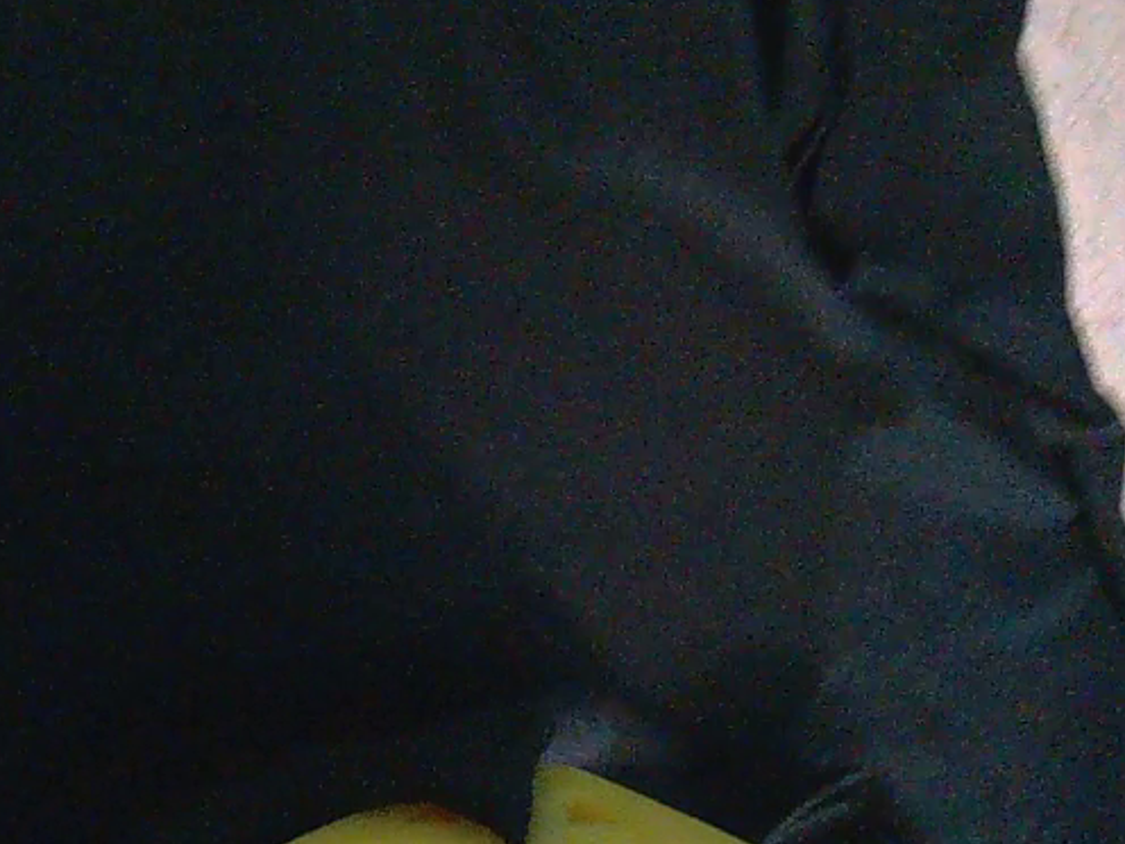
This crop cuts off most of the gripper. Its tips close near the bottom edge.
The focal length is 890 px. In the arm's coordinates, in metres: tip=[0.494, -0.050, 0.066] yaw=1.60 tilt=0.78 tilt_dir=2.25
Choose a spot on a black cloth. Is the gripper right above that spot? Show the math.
Black cloth: pixel (330, 355)
Spot straight below the gripper: (317, 706)
Offset right in the image ~ 0.003 m
Offset up in the image ~ 0.053 m
Image right, in the arm's axes = (cos(yaw), sin(yaw)) = (cos(1.60), sin(1.60)) = (-0.029, 1.000)
Image up, in the arm's axes = (-sin(yaw), cos(yaw)) = (-1.000, -0.029)
Move = offset right * image right + offset up * image up = 0.003 * (-0.029, 1.000) + 0.053 * (-1.000, -0.029) = (-0.053, 0.001) m
New position = tip + move = (0.494, -0.050) + (-0.053, 0.001) = (0.441, -0.049) m
Length of the move = sqrt((-0.053)**2 + 0.001**2) = 0.053 m
Lined up (within 0.02 m)? 0.053 >= 0.02, so no
